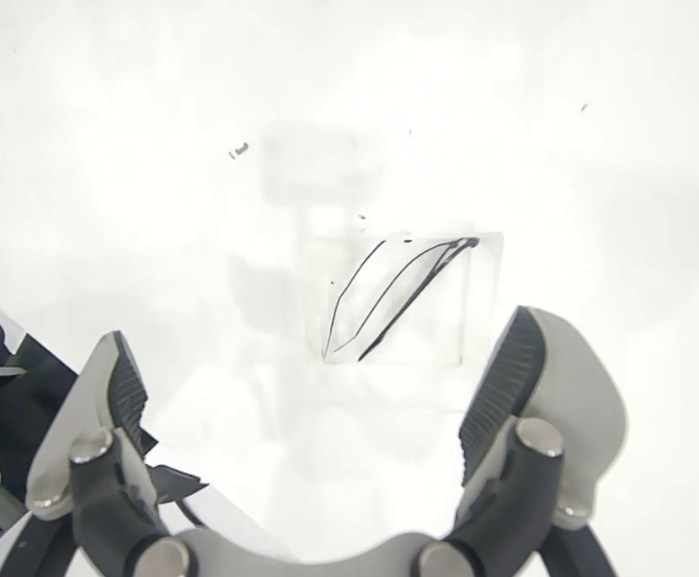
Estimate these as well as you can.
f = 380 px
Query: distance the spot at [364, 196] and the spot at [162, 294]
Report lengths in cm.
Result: 14.0 centimetres.
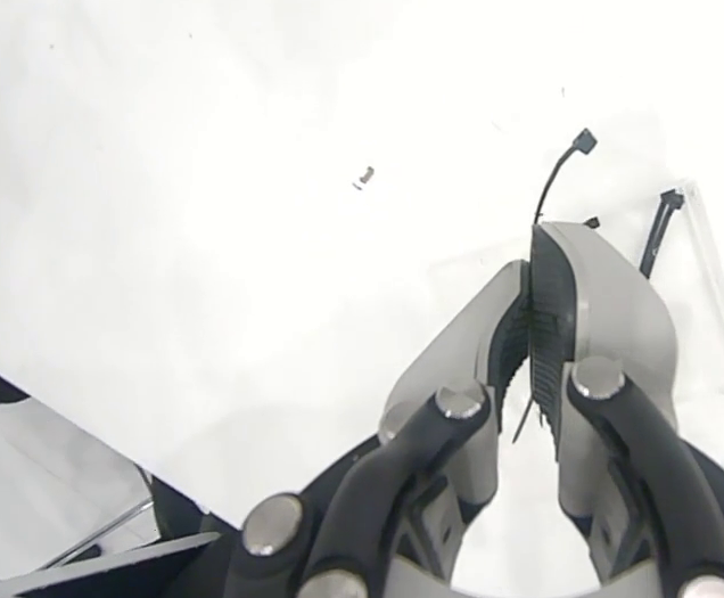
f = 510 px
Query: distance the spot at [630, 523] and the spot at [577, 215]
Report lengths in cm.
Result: 13.4 centimetres.
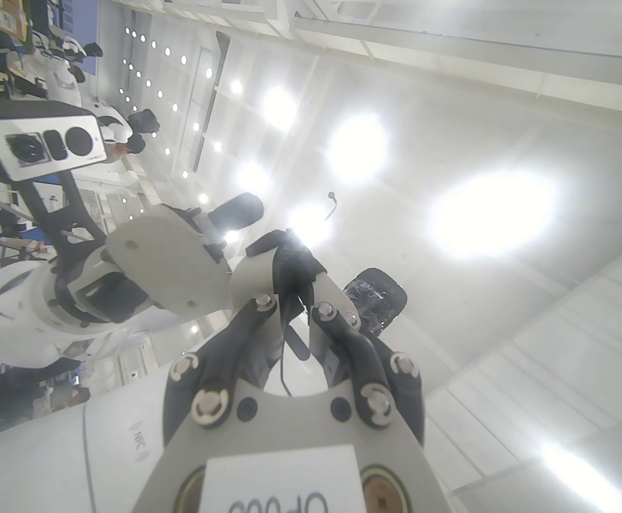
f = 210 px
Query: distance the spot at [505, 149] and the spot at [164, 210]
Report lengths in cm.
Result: 457.9 centimetres.
